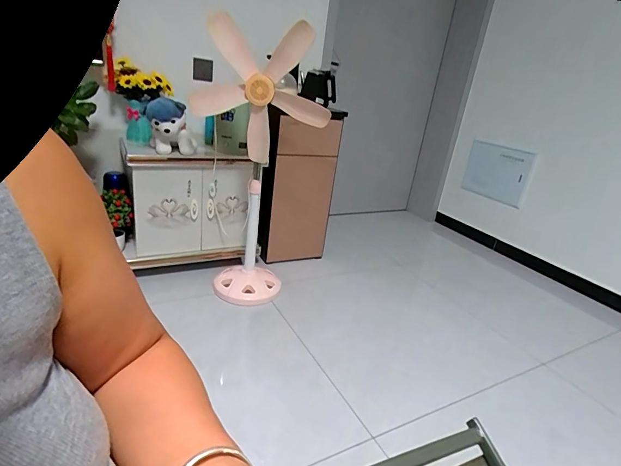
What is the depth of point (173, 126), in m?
1.296
